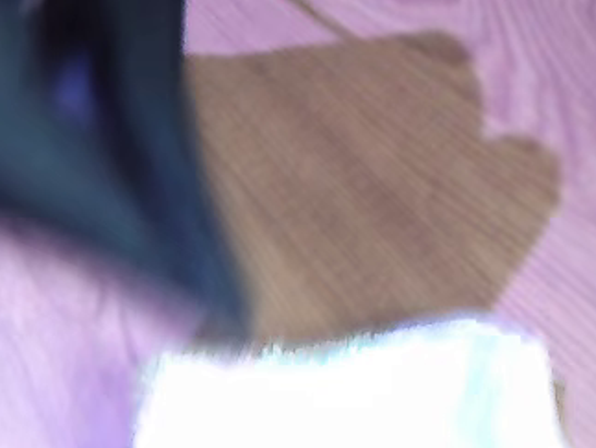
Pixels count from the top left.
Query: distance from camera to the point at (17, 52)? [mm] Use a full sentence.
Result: From where the picture was taken, the point at (17, 52) is about 152 mm away.
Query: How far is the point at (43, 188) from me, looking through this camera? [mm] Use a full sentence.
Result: The camera sees the point at (43, 188) at a depth of 157 mm.
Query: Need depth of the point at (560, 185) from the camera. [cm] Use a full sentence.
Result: Looking through the camera, the point at (560, 185) is about 28.3 cm away.
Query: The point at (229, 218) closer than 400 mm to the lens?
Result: Yep.
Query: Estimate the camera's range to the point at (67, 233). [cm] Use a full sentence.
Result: In camera coordinates, the point at (67, 233) has a depth of 16.2 cm.
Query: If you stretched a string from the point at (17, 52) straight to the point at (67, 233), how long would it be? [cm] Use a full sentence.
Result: The distance from the point at (17, 52) to the point at (67, 233) is 3.3 cm.
